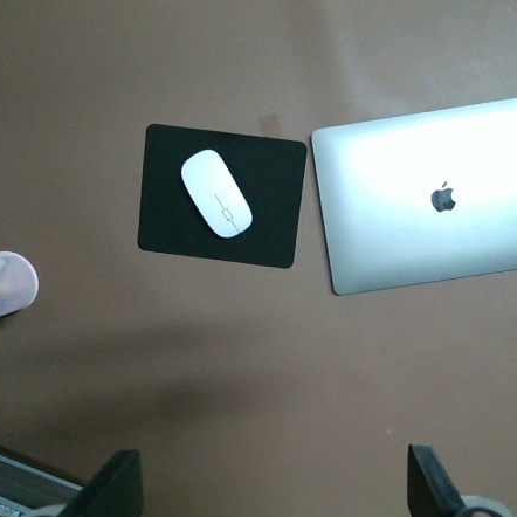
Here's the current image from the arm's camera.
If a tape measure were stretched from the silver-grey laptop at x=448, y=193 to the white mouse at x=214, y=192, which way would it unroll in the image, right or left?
left
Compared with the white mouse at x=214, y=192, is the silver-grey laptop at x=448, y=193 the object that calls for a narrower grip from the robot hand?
no
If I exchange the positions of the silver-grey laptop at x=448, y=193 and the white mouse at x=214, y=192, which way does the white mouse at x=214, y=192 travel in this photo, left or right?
right
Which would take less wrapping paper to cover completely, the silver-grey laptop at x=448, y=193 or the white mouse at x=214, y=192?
the white mouse
